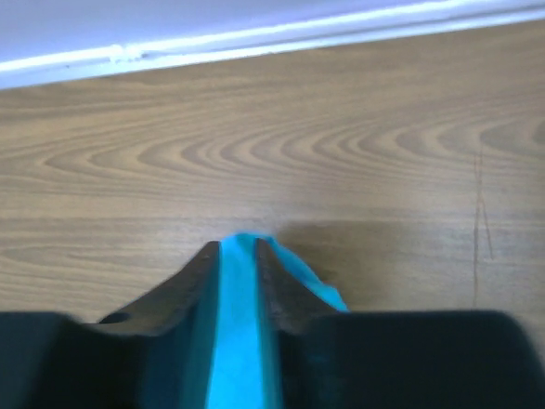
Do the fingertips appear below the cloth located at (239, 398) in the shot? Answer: No.
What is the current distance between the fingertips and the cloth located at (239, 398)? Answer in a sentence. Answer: It's 8.9 cm.
